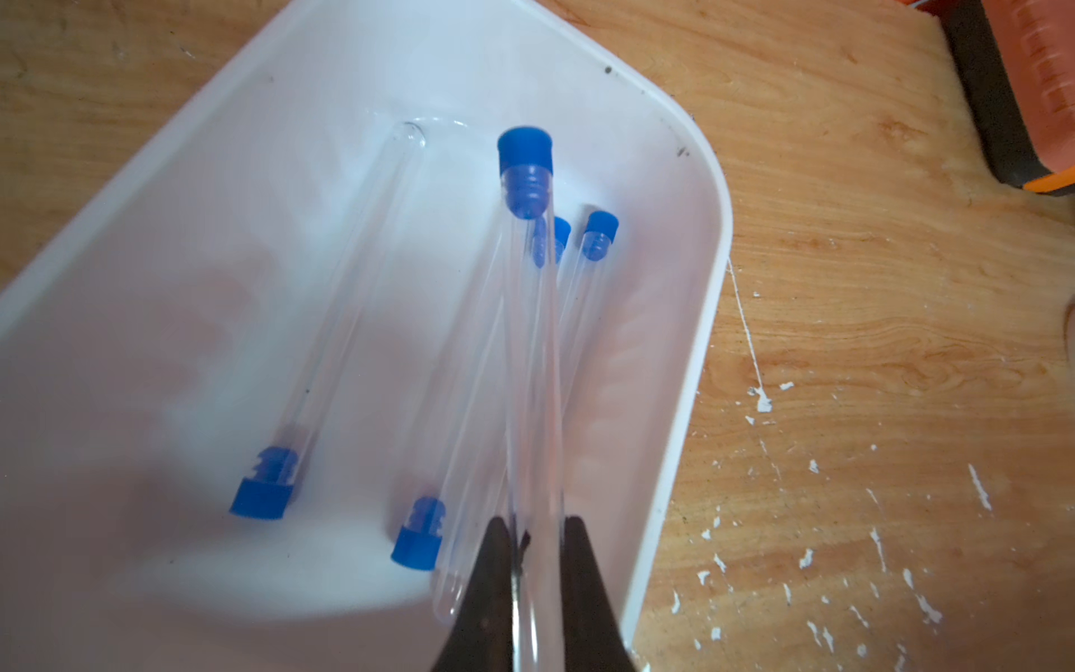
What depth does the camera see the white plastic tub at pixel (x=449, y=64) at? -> about 0.166 metres
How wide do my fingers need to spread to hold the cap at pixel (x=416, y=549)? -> about 0.016 metres
